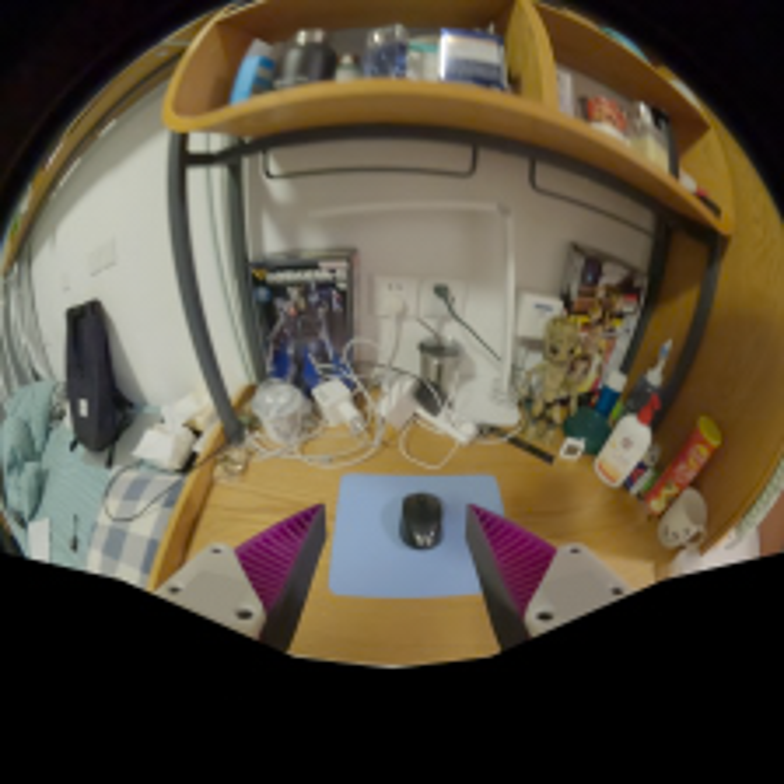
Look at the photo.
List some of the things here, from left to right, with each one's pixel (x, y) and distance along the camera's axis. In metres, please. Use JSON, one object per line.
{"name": "blue robot figure box", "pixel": [302, 299], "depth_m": 0.516}
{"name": "white power adapter", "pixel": [334, 400], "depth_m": 0.569}
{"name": "white charging cable", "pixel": [337, 400], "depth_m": 0.571}
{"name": "blue mouse pad", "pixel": [369, 561], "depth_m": 0.384}
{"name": "white power adapter", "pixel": [397, 404], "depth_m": 0.545}
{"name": "white power adapter", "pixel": [397, 302], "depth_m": 0.590}
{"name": "black computer mouse", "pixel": [421, 512], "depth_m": 0.399}
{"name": "white desk lamp", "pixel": [477, 400], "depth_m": 0.642}
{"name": "white charging cable", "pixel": [516, 428], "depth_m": 0.593}
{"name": "wooden figurine", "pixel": [554, 383], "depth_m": 0.541}
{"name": "white spray bottle", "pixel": [628, 442], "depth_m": 0.414}

